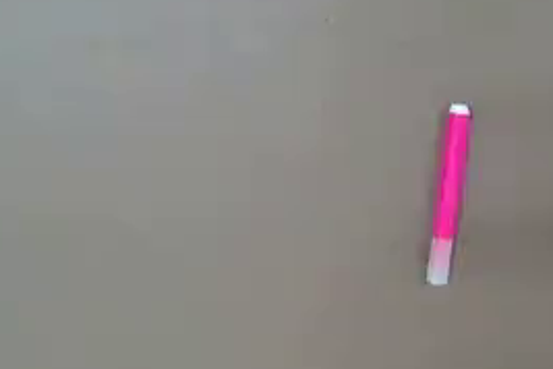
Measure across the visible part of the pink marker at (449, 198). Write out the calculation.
Physical size ≈ 13.1 cm
Edge pixels: (439, 285), (460, 104)
Size in pixels = sqrt((460 - 439)^2 + (285 - 104)^2) = 182 px
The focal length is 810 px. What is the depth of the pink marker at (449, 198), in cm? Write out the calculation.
Distance = focal length * physical size / size in pixels = 810 * 13.1 / 182 = 58.3 cm
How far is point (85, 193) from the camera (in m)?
0.585
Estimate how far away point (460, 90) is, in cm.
57.2
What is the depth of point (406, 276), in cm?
59.9
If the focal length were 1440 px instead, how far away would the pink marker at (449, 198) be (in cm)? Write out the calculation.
Distance = focal length * physical size / size in pixels = 1440 * 13.1 / 182 = 103.6 cm
